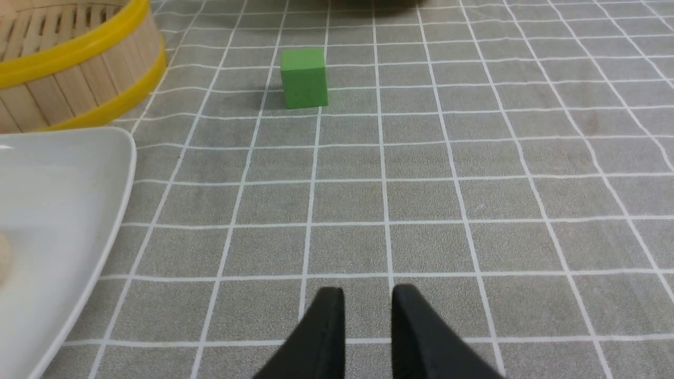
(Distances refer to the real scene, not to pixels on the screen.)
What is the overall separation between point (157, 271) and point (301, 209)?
0.09m

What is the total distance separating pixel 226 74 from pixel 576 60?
319 mm

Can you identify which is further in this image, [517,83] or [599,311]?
[517,83]

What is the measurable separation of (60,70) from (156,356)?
22.9 cm

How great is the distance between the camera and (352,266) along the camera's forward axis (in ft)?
0.90

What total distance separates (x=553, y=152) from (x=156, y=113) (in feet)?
1.02

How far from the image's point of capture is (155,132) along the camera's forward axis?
14.75 inches

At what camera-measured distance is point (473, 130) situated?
36.5cm

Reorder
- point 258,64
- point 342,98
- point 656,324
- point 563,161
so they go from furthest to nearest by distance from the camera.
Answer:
point 258,64
point 342,98
point 563,161
point 656,324

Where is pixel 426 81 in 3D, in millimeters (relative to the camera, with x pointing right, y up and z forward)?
(69, 102, 419)

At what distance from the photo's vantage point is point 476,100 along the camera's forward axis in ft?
1.30

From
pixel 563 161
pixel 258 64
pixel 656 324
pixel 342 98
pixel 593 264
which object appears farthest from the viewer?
pixel 258 64

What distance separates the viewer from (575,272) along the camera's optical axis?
0.876ft

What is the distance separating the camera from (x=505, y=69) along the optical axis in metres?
0.43

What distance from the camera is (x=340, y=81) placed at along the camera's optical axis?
42.5 cm

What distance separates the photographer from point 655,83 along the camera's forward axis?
40.2 centimetres

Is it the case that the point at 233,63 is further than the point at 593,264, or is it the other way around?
the point at 233,63

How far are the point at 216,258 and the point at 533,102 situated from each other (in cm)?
27.6

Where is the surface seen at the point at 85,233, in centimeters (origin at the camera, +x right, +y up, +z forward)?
(-15.9, -2.1, 29.2)

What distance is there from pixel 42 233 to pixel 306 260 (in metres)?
0.16

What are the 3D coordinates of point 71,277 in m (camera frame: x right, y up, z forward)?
(-0.154, -0.044, 0.268)

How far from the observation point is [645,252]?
0.906 ft

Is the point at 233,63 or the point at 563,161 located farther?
the point at 233,63
